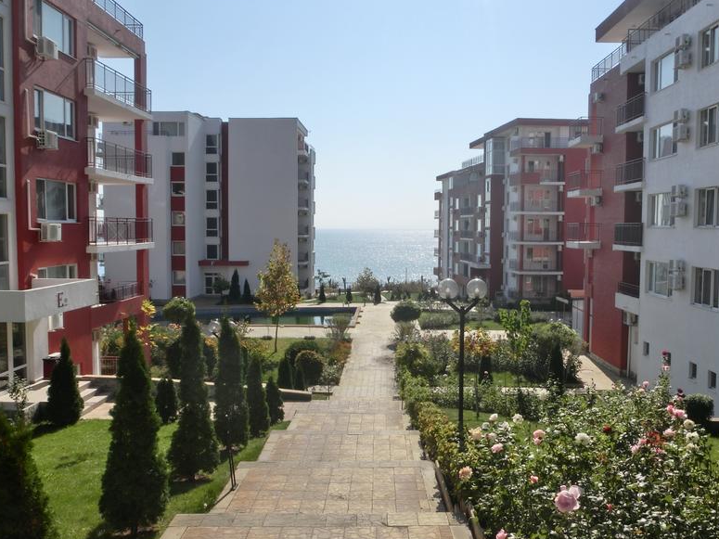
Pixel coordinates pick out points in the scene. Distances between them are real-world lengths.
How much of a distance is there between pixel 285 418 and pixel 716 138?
13989mm

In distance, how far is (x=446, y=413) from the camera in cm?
1765

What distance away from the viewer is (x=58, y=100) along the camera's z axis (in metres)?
20.2

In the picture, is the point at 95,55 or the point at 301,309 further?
the point at 301,309

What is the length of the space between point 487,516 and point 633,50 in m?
21.8

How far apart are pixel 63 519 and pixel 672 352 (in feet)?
58.9

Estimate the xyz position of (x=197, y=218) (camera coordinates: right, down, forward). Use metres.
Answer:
(-12.06, -3.80, 52.23)

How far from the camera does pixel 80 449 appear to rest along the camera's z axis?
1427 cm

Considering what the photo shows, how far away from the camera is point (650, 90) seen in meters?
23.3

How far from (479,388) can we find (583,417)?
11.5m

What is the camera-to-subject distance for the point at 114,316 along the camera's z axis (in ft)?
75.6

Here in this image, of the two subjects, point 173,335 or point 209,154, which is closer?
point 173,335

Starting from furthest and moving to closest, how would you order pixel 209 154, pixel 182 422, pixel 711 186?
pixel 209 154 > pixel 711 186 > pixel 182 422

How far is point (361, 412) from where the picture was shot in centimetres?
1865

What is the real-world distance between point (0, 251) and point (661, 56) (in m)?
20.5

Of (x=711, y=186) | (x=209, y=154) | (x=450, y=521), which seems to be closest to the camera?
(x=450, y=521)

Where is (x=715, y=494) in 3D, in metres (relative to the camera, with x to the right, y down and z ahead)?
(3.38, 2.13, 6.45)

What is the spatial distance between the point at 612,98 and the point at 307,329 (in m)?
19.6

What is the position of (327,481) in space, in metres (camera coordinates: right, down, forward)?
(-0.51, 3.47, 11.43)

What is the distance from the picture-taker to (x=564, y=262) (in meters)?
47.2

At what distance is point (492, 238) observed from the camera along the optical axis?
2068 inches

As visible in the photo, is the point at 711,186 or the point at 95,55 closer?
the point at 711,186

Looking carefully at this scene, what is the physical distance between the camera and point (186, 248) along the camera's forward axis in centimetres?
5054
